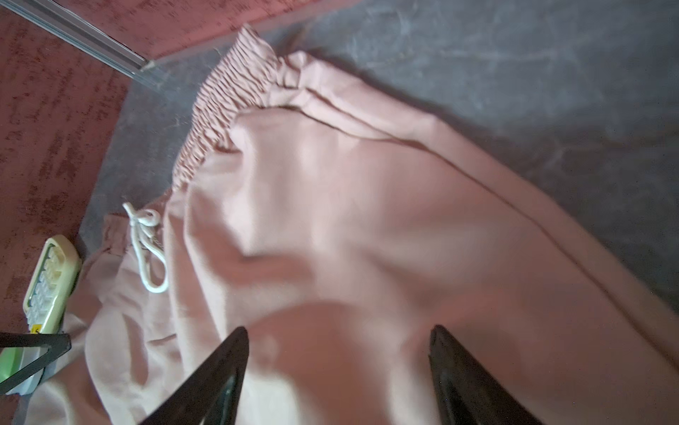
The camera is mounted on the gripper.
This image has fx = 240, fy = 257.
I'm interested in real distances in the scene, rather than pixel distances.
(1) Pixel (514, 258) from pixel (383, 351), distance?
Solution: 0.068m.
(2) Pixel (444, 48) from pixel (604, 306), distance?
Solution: 0.135m.
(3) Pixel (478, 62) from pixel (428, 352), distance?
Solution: 0.138m.
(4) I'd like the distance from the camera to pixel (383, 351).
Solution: 0.109m.
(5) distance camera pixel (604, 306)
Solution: 0.085m.
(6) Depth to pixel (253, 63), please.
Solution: 0.193m.
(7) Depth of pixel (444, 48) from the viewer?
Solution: 0.139m.
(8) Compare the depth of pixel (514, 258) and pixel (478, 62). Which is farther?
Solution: Pixel (478, 62).
